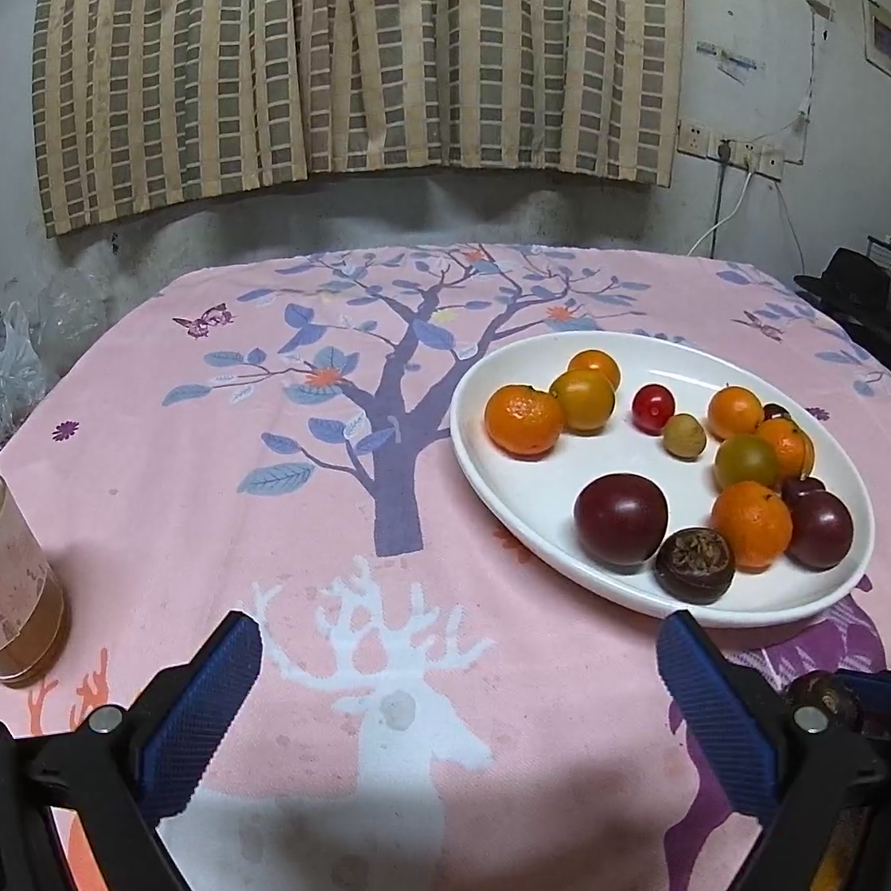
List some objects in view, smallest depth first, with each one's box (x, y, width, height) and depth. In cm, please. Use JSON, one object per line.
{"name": "dark purple plum", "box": [788, 491, 66, 79], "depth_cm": 19.0}
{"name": "dark purple plum", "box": [574, 473, 94, 93], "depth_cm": 19.2}
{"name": "white oval plate", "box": [450, 331, 424, 297], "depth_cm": 24.5}
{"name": "small green fruit", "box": [663, 413, 44, 47], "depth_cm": 26.4}
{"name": "red cherry tomato", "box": [632, 384, 44, 51], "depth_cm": 28.3}
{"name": "clear plastic bag", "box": [28, 268, 83, 108], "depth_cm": 74.7}

